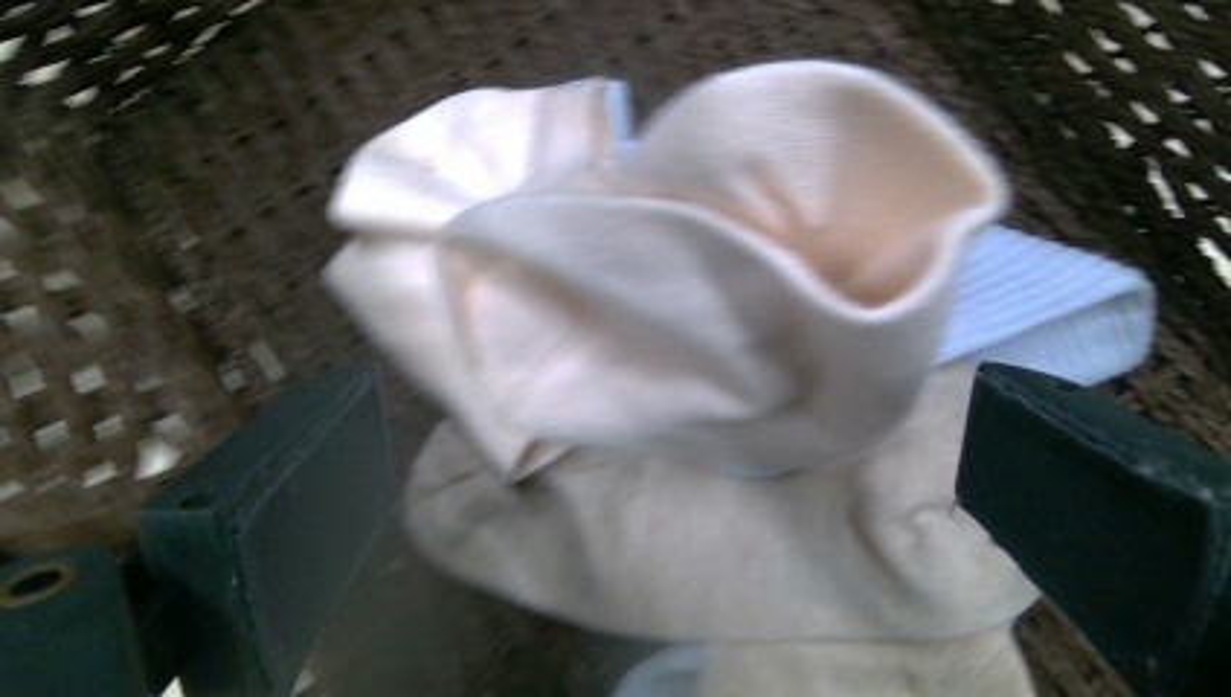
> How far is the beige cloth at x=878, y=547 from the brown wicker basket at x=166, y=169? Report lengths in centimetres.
24
